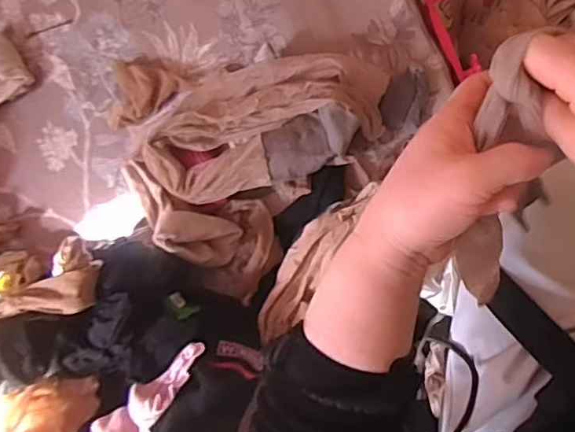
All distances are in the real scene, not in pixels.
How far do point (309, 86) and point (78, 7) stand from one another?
297 mm

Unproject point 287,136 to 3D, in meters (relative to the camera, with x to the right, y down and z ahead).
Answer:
(0.004, -0.076, 0.543)

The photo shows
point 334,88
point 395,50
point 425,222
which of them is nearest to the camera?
point 425,222

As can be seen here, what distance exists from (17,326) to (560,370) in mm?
427

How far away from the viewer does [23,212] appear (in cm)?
65.7

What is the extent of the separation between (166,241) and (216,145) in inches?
3.86

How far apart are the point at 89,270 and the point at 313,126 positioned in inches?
8.92

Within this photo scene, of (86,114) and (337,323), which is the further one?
(86,114)

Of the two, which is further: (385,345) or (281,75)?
(281,75)

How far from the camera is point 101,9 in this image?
0.662 meters

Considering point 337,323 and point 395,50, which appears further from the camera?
point 395,50

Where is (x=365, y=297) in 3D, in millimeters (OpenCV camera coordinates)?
(42, 42, 292)

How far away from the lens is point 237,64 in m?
0.614

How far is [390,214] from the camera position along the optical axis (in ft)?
0.931

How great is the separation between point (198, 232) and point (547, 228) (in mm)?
314

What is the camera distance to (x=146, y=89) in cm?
61.5

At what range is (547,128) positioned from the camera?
0.267m

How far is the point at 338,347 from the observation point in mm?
296

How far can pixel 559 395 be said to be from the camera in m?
0.390

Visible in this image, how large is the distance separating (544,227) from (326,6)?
1.164 ft

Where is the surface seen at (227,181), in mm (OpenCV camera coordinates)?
(-50, -34, 553)

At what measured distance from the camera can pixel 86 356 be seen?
1.773 ft

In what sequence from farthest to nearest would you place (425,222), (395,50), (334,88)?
(395,50), (334,88), (425,222)
